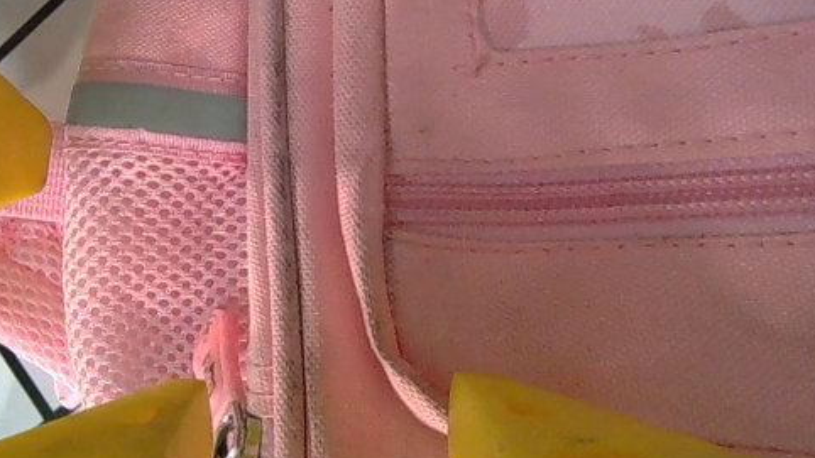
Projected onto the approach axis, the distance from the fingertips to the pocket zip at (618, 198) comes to 41 millimetres.
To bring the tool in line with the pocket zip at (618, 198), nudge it right.
